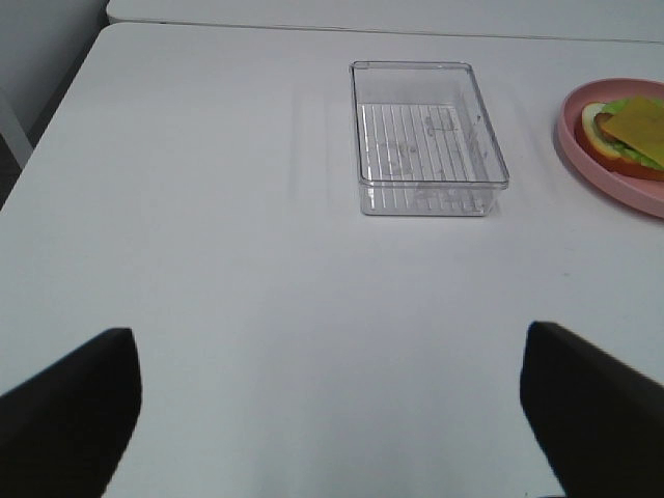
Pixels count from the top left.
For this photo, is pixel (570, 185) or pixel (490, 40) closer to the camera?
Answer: pixel (570, 185)
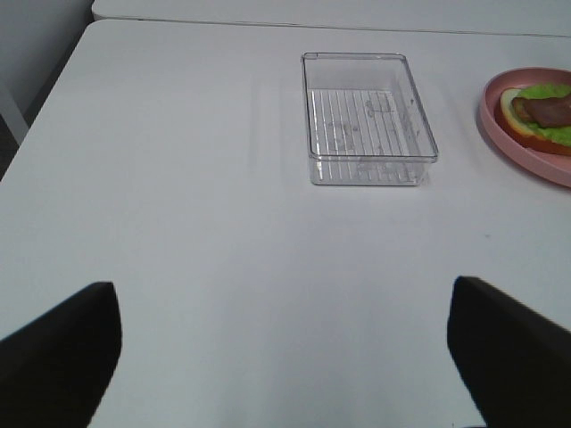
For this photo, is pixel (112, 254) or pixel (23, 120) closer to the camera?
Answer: pixel (112, 254)
